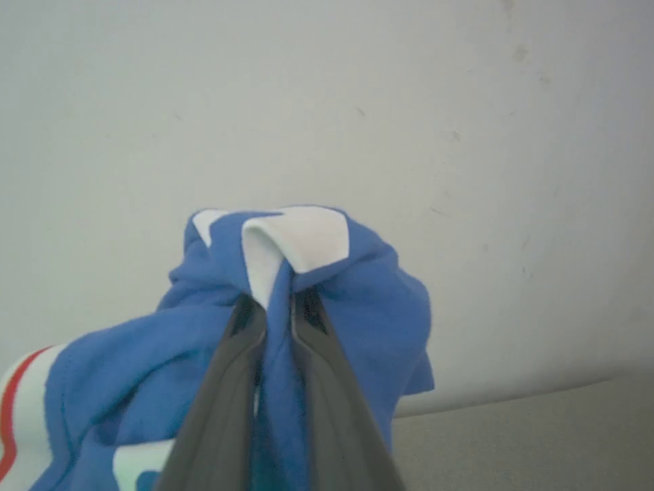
the depth at pixel [161, 122]?
32.2 centimeters
How far from the camera would you say pixel [464, 242] is?
48.0 centimeters
how far between pixel [161, 122] and pixel [469, 469]
59.0 centimeters
Report the depth value at pixel [184, 79].
31.1 centimeters
Which one is farther, camera-wise: pixel [170, 202] or pixel [629, 213]?
pixel [629, 213]
how far away is pixel [458, 52] from the camera in this shot
35.8 centimeters
Would pixel [469, 469] be more than 70 centimeters from the camera in this shot? Return a boolean.
false
